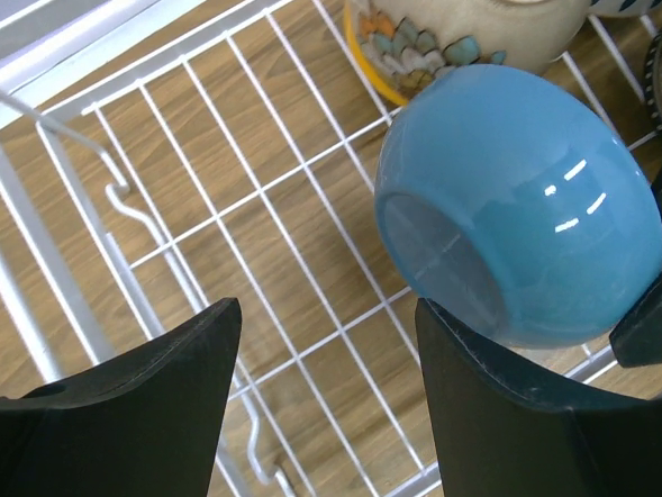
Estimate how much forward motion is left before the fingertips draw even with the cream patterned bowl located at (454, 24). I need it in centimeters.
=> 9.7
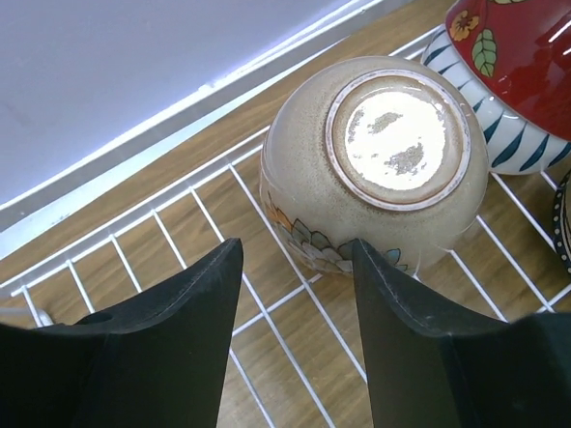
Estimate how much forward motion is left before the fingertips draw even with the blue-striped white bowl located at (507, 133). I need it in centimeters.
=> 7.0
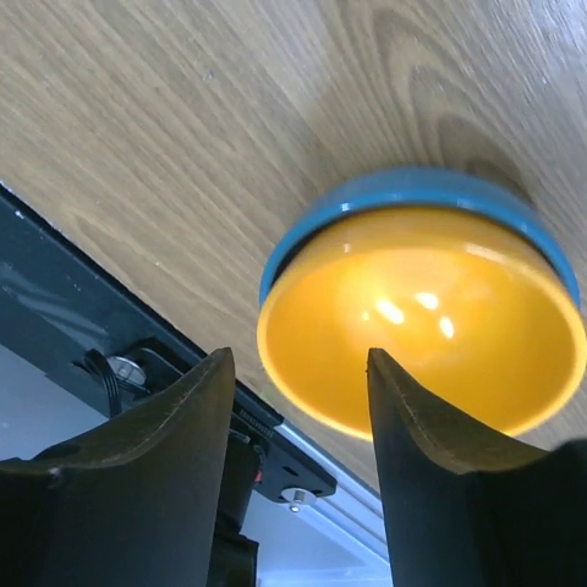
Estimate how much forward motion is left before the fingertips draw even with the blue bowl located at (413, 191). I need it in centimeters.
=> 3.9
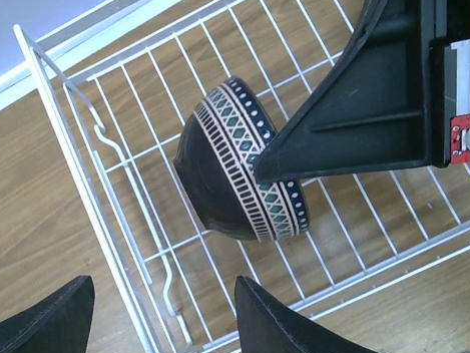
Estimate how much forward motion is left before the fingertips draw even with the dark bowl located at (241, 160). I need it in centimeters.
=> 8.9
